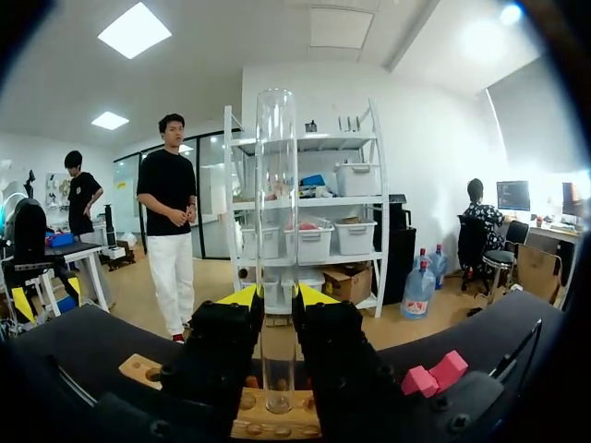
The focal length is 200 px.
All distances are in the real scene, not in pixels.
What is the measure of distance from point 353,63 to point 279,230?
239.3 centimetres

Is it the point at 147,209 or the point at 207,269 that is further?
the point at 207,269

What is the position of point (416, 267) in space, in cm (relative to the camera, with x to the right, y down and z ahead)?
(112.3, 44.5, 133.5)

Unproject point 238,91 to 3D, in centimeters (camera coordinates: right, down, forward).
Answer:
(-63.7, -175.4, 233.0)

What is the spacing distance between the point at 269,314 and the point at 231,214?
4.374 feet

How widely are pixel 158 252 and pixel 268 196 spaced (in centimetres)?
129.7

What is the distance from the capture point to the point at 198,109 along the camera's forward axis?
269.5 centimetres

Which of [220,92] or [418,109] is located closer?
[418,109]

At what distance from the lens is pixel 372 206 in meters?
1.742

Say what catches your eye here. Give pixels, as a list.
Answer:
- clear test tube (277, 185)
- wooden rack (277, 420)

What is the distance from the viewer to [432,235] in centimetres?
167.8

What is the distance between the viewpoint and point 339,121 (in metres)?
1.352

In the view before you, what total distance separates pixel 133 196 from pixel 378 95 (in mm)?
4977

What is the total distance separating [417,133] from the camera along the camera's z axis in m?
1.594

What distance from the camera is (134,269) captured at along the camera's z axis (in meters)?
2.503

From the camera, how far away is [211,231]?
136.04 inches

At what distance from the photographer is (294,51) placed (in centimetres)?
150.3
